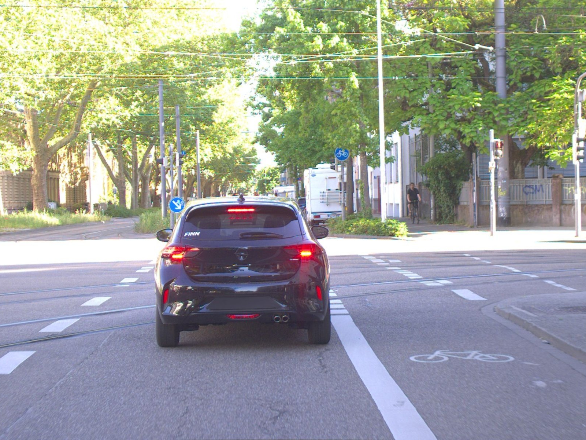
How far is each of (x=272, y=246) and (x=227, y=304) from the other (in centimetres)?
65

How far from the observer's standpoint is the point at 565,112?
4326cm

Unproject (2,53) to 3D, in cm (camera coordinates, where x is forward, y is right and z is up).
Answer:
(5777, -1343, 763)

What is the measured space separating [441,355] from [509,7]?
36.0m

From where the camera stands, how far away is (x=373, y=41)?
4598cm

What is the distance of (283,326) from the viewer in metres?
11.4

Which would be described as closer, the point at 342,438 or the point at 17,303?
the point at 342,438

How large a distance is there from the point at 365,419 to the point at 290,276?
3072mm

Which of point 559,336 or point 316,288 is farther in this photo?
point 559,336

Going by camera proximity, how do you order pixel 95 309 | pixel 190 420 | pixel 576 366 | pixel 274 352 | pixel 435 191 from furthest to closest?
pixel 435 191 > pixel 95 309 > pixel 274 352 > pixel 576 366 > pixel 190 420

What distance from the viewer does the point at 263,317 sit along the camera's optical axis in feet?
36.8

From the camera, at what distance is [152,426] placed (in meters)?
8.16

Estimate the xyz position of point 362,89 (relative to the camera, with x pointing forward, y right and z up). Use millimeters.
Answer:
(46074, 2562, 4761)

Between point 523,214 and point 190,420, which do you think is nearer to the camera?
point 190,420

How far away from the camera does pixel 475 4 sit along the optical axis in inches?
1841

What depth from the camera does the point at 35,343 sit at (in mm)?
12791

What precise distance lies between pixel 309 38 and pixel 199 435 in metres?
38.7

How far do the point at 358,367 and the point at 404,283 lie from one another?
924cm

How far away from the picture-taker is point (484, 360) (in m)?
11.2

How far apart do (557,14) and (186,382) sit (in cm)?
3794

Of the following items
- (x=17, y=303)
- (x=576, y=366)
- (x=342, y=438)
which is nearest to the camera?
(x=342, y=438)

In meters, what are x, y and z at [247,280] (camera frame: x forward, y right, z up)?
(11.35, -0.42, -0.54)

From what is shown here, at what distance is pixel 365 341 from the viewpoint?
1267 centimetres
